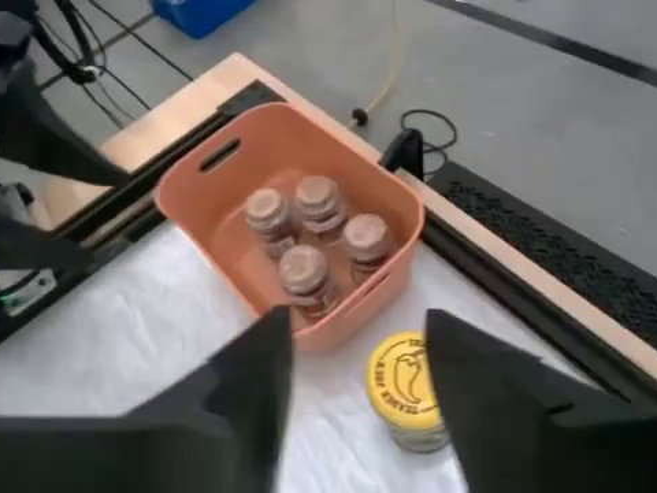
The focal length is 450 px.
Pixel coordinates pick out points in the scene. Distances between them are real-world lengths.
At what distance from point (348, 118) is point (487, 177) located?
0.59 m

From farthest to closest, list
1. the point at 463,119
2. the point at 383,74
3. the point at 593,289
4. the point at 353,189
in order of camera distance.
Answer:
the point at 383,74
the point at 463,119
the point at 593,289
the point at 353,189

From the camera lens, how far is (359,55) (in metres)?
1.92

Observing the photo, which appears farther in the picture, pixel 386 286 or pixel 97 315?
pixel 97 315

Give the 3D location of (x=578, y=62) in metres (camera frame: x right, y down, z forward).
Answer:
(0.914, -0.675, 1.615)

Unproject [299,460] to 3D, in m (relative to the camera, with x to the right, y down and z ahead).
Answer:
(-0.021, 0.152, 0.311)

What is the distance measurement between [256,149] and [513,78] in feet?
5.01

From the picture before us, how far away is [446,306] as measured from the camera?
348mm

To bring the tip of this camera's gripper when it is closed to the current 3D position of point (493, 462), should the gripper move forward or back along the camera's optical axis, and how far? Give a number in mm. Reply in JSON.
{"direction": "back", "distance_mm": 35}

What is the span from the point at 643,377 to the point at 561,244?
0.40m

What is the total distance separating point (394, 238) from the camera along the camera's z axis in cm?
35.4

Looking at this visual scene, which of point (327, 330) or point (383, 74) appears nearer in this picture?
point (327, 330)

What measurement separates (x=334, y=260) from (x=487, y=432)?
311 mm

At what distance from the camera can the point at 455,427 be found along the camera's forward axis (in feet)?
0.29

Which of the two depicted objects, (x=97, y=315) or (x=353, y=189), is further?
(x=97, y=315)

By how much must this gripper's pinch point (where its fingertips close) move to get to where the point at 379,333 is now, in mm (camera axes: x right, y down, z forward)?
(32, 50, 239)

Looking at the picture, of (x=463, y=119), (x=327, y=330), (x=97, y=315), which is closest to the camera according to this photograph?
(x=327, y=330)

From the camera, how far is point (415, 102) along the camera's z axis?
1.70 meters

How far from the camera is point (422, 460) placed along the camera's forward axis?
0.29m

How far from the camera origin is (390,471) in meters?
0.29

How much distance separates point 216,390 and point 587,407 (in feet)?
0.17

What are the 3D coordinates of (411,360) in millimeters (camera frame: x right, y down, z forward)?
(42, 58, 223)

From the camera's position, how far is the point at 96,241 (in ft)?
1.49

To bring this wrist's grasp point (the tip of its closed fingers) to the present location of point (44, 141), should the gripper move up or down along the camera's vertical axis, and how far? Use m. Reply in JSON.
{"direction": "up", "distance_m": 0.078}

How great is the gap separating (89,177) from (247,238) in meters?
0.18

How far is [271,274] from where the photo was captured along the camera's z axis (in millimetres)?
395

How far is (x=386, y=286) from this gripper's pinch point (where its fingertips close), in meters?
0.21
